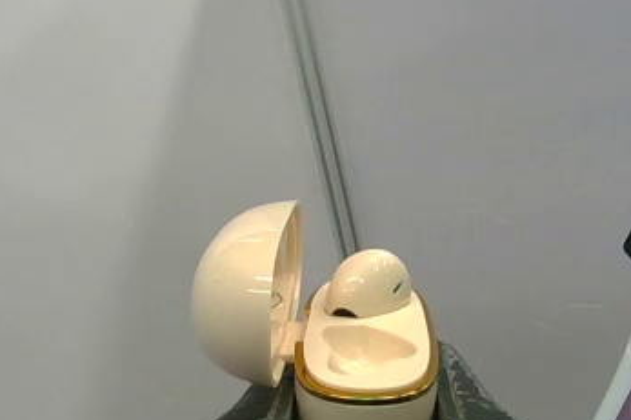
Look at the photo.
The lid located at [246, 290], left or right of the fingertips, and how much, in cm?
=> 2.3 cm left
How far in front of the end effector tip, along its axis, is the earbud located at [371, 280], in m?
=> 0.006 m
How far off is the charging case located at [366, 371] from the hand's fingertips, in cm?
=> 2.5 cm
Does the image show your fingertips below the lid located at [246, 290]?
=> yes
